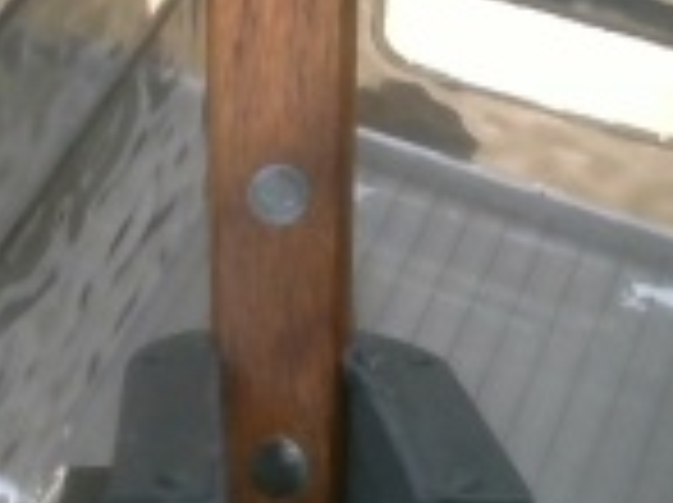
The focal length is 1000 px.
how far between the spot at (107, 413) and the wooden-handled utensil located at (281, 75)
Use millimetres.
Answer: 184
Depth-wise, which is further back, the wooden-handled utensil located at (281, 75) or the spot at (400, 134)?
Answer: spot at (400, 134)
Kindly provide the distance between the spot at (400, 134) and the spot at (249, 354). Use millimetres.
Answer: 218
